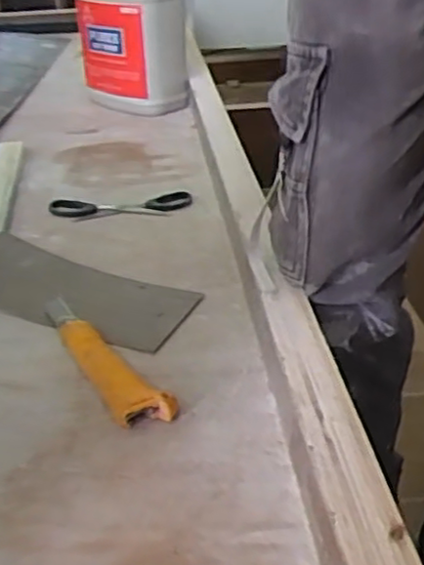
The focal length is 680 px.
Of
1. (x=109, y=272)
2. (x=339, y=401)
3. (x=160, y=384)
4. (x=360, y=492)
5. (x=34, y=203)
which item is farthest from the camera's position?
(x=34, y=203)

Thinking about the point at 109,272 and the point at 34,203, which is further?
the point at 34,203

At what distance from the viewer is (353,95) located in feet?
1.446

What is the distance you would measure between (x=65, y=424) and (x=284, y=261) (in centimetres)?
19.9

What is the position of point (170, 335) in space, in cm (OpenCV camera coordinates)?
(-3.4, 4.3, 55.1)

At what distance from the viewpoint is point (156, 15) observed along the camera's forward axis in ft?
3.381

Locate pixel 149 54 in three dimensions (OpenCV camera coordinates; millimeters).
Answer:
(-93, -340, 1038)

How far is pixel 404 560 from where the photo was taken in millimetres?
312

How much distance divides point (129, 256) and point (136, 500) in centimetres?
32.6

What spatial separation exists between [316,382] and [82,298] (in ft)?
0.860

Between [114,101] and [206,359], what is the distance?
0.753m

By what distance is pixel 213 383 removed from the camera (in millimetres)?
507

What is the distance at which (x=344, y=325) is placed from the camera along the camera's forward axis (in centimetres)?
53.8

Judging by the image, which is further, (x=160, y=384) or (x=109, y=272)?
(x=109, y=272)

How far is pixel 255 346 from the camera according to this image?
1.760 feet

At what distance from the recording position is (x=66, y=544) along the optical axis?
0.376 meters

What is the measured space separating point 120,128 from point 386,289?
657mm

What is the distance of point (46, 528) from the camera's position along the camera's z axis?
38.7 cm

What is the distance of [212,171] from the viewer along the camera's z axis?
852 millimetres

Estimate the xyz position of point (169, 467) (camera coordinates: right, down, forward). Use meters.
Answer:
(-0.027, 0.118, 0.425)

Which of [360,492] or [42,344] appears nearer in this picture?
[360,492]

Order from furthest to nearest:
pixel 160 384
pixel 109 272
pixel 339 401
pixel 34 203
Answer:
pixel 34 203
pixel 109 272
pixel 160 384
pixel 339 401

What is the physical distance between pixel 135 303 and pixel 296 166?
19.8cm
